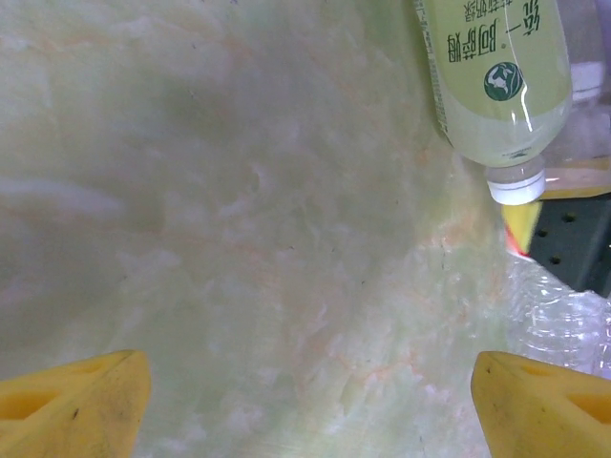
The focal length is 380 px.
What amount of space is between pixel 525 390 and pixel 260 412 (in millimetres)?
108

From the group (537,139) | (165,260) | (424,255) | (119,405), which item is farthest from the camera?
(424,255)

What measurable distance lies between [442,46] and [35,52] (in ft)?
0.497

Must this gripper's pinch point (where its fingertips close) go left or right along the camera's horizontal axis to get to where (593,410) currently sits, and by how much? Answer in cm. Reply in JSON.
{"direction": "right", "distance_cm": 5.3}

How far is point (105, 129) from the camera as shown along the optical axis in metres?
0.105

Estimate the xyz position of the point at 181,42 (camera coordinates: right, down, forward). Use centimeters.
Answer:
(-3.9, -5.9, 11.7)

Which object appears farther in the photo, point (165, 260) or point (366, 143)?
point (366, 143)

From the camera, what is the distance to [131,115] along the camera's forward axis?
10.9 cm

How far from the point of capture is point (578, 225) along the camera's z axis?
20.2 centimetres

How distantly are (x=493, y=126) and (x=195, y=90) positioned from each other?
0.133 meters

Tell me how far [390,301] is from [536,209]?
0.338 ft

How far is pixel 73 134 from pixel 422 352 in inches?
8.42

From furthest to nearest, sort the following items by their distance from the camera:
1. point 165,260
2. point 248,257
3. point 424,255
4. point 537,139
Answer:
point 424,255 → point 537,139 → point 248,257 → point 165,260

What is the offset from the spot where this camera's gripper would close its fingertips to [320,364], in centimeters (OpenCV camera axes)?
(0.6, 3.3, 7.6)

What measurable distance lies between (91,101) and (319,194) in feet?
0.296

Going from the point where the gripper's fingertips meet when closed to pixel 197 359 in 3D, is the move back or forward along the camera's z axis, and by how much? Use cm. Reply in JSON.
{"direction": "forward", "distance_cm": 3.5}

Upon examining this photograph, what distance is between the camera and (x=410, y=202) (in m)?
0.207

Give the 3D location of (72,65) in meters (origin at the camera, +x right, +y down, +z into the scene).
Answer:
(-0.062, -0.043, 0.099)

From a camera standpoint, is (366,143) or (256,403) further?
(366,143)

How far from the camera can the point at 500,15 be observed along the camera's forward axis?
0.150m

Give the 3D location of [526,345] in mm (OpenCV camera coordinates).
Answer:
(214, 114, 360)

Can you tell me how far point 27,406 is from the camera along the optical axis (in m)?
0.072

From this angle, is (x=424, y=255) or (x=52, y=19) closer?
(x=52, y=19)

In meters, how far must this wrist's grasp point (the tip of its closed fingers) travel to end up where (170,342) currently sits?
0.054

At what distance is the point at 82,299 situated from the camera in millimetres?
105

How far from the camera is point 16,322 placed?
0.096 metres

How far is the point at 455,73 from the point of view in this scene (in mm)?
168
